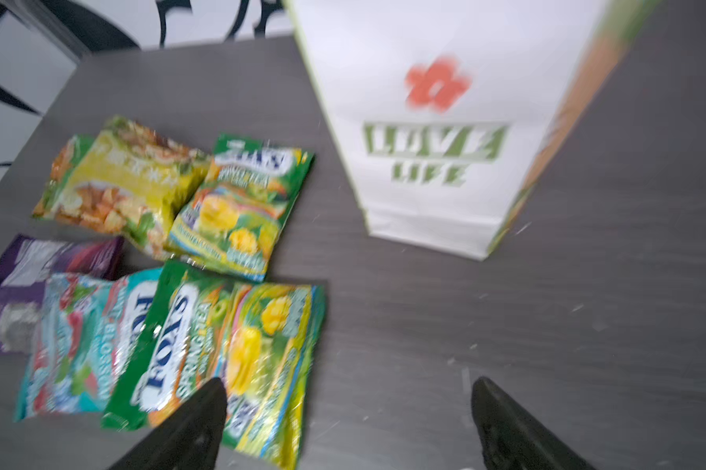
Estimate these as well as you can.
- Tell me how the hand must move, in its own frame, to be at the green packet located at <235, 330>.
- 0.095 m to the left, 0.080 m down, 0.109 m forward
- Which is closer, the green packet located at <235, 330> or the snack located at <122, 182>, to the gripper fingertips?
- the green packet
